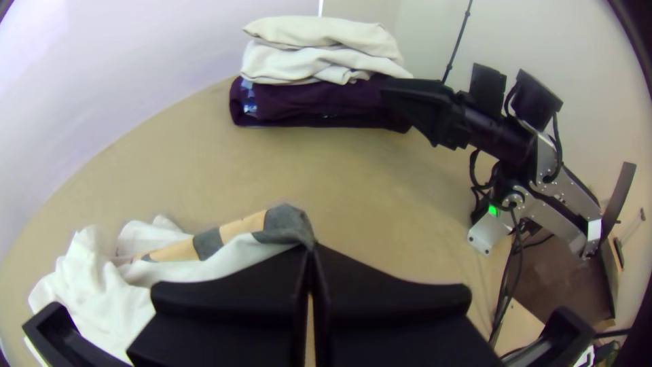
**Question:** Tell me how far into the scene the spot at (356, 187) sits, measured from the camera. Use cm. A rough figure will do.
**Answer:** 36 cm.

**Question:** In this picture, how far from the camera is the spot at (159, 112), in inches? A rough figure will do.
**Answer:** 18 in.

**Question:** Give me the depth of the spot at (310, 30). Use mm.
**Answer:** 337 mm.

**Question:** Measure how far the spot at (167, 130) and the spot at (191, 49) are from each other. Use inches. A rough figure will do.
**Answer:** 12 in.

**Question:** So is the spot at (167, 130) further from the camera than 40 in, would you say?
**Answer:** No.

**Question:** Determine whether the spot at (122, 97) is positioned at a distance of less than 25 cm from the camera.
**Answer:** No.

